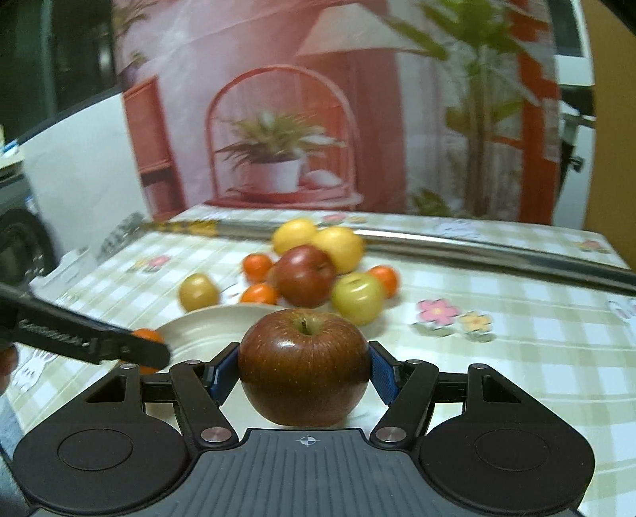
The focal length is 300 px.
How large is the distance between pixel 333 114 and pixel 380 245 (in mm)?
415

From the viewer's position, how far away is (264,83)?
602 mm

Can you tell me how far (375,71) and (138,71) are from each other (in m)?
0.713

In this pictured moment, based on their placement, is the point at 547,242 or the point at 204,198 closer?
the point at 547,242

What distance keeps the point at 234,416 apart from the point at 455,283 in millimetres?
254

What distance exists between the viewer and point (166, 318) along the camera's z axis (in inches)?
12.34

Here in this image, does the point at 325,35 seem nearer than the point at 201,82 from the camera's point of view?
Yes

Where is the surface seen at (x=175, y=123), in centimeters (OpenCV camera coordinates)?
(-37.9, -45.1, 72.6)

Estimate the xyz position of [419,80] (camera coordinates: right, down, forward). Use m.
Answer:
(0.243, -0.422, 0.497)

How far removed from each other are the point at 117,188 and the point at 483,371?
59.82 inches

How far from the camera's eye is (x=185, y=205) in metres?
0.875

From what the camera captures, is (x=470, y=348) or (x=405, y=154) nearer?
(x=470, y=348)

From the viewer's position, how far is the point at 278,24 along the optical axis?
504 millimetres

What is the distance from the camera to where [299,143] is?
0.671 meters

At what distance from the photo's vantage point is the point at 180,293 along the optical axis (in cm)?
28.9

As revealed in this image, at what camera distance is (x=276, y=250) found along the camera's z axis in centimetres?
36.3

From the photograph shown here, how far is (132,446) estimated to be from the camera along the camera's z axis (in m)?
0.047

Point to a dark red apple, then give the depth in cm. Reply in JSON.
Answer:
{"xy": [304, 368], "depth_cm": 11.2}
